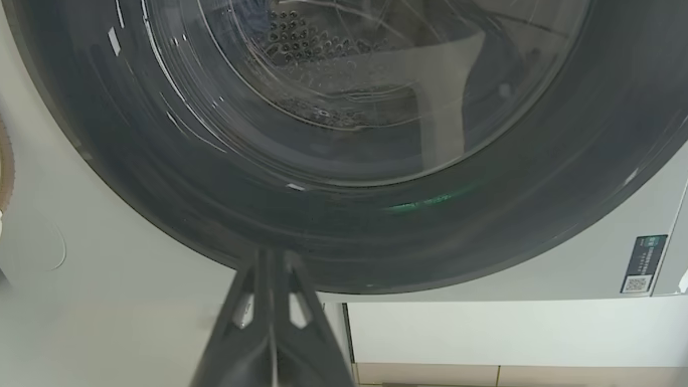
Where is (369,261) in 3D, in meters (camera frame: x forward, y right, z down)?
(0.413, 0.021, 0.057)

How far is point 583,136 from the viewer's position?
0.373 metres

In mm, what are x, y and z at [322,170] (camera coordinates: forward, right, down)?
(430, -19, -20)

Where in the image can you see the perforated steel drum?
[312, 38]

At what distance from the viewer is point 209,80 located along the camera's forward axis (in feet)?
1.329

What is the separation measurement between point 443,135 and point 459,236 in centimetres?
8.3

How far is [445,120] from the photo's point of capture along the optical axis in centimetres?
41.4

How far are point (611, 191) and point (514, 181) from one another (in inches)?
2.46

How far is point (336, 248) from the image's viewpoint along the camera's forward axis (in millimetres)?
420

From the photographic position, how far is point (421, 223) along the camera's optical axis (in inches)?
16.30

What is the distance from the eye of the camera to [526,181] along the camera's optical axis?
1.299 feet

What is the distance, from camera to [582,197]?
1.256 feet

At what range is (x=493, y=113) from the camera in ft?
1.329
